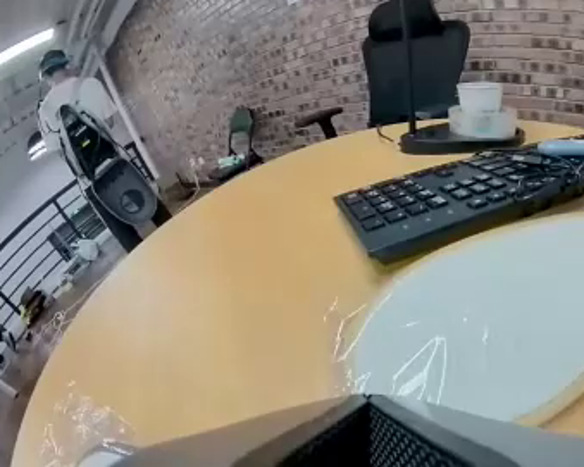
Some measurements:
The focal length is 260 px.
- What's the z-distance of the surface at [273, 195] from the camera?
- 16.6 in.
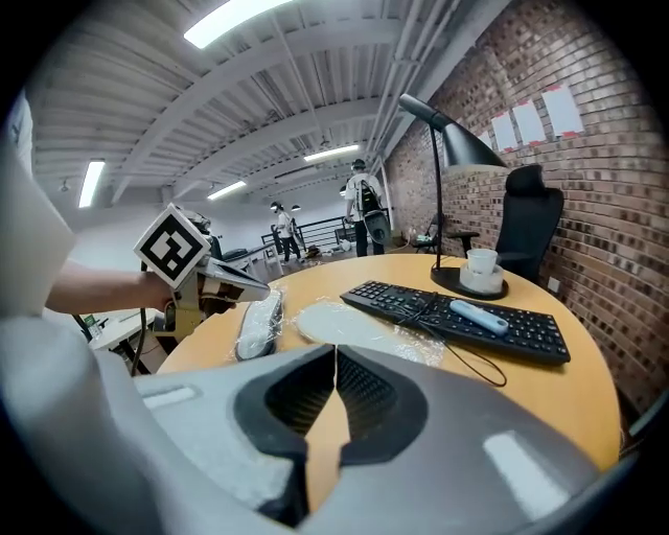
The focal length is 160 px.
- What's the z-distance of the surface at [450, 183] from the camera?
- 66.7 in.
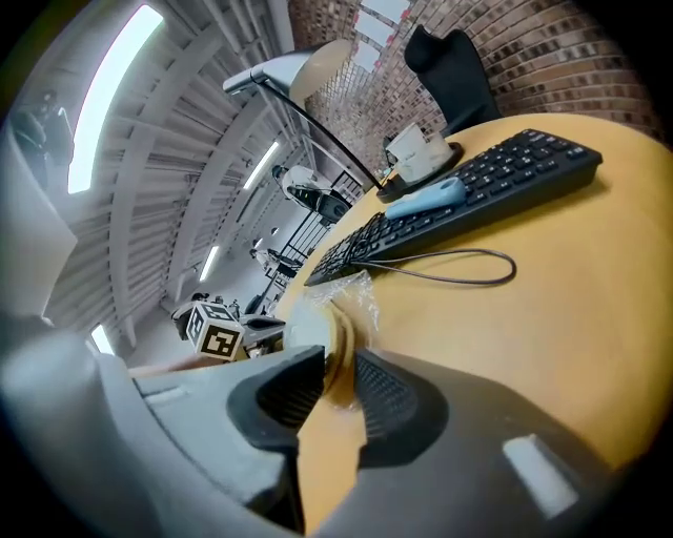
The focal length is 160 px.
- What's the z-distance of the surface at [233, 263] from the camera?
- 175.2 in.
